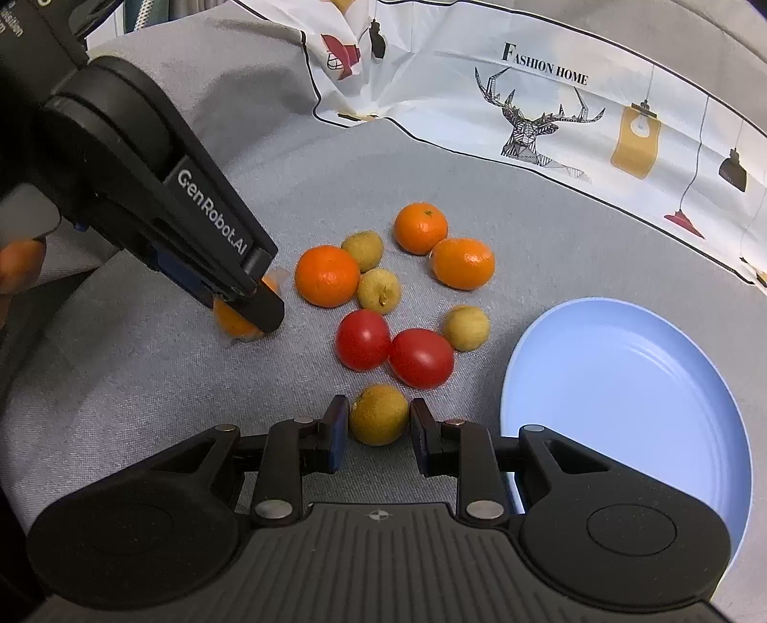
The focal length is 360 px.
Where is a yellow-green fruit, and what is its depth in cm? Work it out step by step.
Pixel: (366, 245)
Edge pixels: (354, 234), (378, 263)
Size in pixels = √((378 - 354)² + (263 - 234)²) = 38 px
Real size ≈ 2.5 cm
Distance = focal length × real size / size in pixels = 360 × 2.5 / 38 = 23.7 cm
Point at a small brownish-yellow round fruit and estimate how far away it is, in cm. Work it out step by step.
Pixel: (379, 416)
Edge pixels: (379, 384), (379, 445)
Size in pixels = 445 - 384 = 61 px
Real size ≈ 2.6 cm
Distance = focal length × real size / size in pixels = 360 × 2.6 / 61 = 15.3 cm
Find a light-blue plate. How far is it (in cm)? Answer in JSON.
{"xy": [605, 373], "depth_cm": 19.9}
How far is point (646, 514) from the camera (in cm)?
4.5
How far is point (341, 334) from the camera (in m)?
0.19
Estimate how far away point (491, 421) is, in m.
0.18
